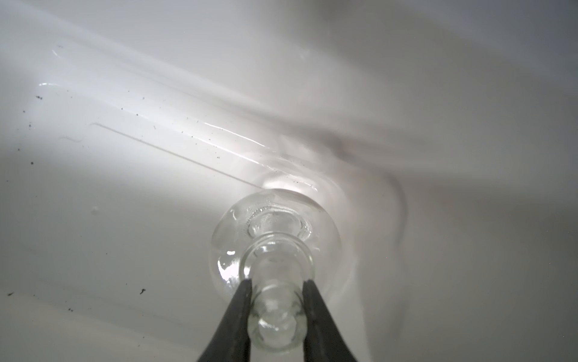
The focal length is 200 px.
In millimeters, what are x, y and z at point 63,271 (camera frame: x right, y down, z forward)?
(-193, 80, 182)

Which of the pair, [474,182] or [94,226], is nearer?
[94,226]

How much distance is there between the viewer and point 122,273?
186mm

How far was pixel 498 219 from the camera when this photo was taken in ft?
0.707

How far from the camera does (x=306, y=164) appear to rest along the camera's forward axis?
198mm

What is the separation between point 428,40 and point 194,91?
241 mm

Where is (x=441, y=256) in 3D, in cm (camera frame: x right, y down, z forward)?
(17.0, 7.8, 21.1)

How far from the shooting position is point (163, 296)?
0.189 meters

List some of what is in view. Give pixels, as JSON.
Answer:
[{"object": "small clear glass flask", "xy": [275, 238]}]

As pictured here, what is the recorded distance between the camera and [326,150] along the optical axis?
0.654 feet

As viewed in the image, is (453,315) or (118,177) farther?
(453,315)

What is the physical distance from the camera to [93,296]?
7.26 inches

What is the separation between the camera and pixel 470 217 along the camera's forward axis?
0.213m

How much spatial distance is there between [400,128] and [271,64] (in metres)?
0.142

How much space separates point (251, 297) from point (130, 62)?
0.212 meters

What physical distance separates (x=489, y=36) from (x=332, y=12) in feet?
0.565

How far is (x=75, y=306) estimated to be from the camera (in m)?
0.183
